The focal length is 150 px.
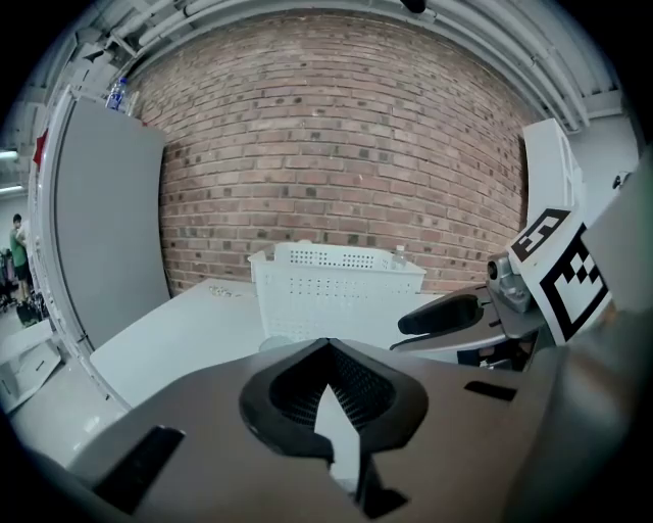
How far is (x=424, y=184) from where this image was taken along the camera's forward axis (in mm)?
553

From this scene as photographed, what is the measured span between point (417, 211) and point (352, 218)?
29.0cm

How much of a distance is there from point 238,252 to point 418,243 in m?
0.806

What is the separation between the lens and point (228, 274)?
0.660 m

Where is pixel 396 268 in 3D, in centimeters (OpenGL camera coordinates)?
(19.0, -1.1, -39.9)

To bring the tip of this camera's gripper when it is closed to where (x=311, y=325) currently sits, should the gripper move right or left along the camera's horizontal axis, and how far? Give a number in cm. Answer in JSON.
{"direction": "left", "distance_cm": 3.9}

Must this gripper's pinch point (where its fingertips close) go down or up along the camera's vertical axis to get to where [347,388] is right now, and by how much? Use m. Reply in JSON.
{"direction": "down", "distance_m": 0.022}

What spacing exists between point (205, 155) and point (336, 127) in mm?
597

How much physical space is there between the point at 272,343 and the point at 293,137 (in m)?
0.697

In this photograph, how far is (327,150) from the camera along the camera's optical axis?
1.725 ft

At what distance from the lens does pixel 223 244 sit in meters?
0.623

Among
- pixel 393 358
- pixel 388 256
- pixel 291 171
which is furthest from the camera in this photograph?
pixel 291 171

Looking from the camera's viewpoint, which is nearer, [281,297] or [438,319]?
[438,319]

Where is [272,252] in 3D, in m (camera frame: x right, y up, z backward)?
(-0.148, 0.031, -0.409)

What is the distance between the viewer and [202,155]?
0.510 meters

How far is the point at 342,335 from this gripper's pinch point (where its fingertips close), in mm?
227

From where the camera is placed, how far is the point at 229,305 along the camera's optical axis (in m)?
0.465

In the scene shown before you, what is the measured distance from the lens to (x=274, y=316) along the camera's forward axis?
294 millimetres

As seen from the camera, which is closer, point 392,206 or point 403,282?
point 403,282

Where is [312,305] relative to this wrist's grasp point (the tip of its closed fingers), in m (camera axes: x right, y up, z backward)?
(-0.035, -0.027, -0.177)

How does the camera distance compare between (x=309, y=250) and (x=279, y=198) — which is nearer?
(x=309, y=250)

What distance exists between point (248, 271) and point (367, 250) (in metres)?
0.522

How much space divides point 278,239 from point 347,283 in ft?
1.458

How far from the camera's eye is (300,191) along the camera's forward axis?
0.569 metres

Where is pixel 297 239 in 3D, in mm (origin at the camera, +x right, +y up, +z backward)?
(-120, 101, -620)

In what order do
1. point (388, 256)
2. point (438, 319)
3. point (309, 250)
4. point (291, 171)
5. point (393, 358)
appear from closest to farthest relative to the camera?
point (393, 358) < point (438, 319) < point (388, 256) < point (309, 250) < point (291, 171)

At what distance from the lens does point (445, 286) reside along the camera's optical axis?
0.678 m
